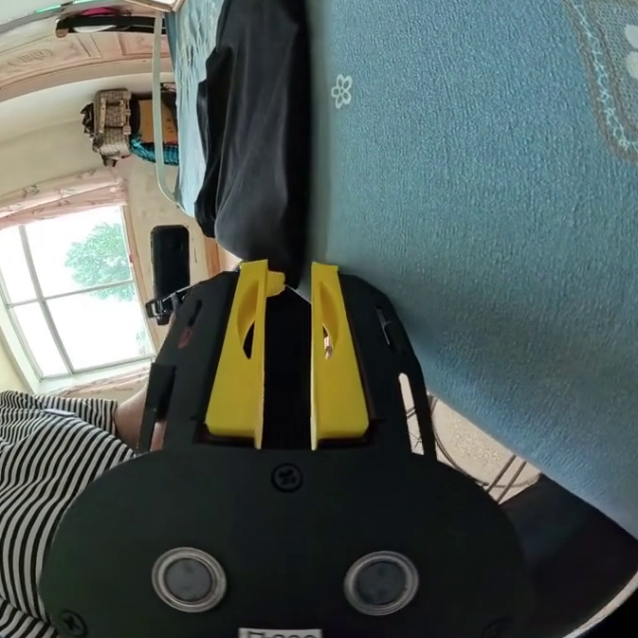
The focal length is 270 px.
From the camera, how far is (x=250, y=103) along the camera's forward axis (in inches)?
8.69

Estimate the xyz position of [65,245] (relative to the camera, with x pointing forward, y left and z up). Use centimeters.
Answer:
(223.0, 310.6, 77.5)

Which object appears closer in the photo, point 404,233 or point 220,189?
point 404,233

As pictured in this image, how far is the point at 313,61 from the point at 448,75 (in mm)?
118

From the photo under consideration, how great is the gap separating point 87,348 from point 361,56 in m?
4.498

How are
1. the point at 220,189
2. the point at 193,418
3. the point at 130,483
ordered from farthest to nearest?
the point at 220,189
the point at 193,418
the point at 130,483

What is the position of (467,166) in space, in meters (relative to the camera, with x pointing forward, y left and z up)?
(0.087, -0.062, 0.058)

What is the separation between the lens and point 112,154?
1.620 m

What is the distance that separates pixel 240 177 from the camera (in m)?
0.274

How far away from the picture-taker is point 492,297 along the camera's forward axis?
0.317 feet

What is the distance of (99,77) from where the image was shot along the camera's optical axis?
935 millimetres

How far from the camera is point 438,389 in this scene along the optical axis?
0.454 ft

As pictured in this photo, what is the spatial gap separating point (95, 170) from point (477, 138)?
11.184 feet

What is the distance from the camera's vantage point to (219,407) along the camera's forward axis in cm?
6.6

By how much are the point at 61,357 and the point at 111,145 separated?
10.855 feet

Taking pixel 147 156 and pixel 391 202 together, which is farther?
pixel 147 156

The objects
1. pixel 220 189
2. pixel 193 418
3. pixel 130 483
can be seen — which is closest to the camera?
pixel 130 483

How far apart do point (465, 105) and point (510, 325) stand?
0.291ft

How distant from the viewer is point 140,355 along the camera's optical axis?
11.400 ft

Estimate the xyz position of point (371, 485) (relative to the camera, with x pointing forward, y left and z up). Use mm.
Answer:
(51, -12, -35)

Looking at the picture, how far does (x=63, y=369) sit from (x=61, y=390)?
1.167 feet

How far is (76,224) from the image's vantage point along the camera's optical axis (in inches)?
85.90

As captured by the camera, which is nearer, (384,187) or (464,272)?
(464,272)
